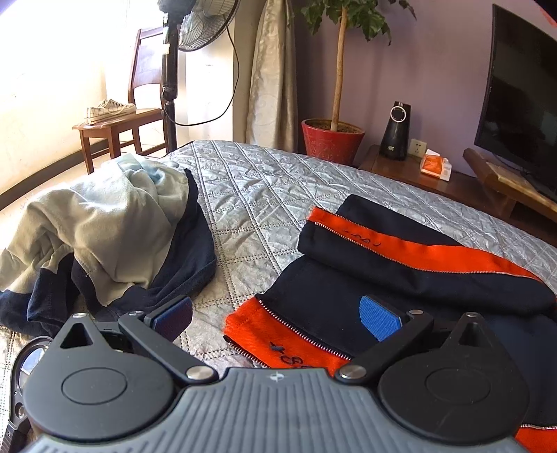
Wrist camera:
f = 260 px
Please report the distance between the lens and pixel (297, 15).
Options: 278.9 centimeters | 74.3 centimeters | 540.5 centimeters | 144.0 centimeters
74.3 centimeters
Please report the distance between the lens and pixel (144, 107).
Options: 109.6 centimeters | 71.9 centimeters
109.6 centimeters
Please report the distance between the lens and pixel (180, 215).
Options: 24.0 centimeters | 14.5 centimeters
24.0 centimeters
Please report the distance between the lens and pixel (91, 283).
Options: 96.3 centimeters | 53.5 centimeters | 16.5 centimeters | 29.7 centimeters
16.5 centimeters
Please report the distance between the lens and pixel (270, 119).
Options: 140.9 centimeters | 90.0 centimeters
90.0 centimeters
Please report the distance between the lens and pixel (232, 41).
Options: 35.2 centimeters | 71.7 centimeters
71.7 centimeters
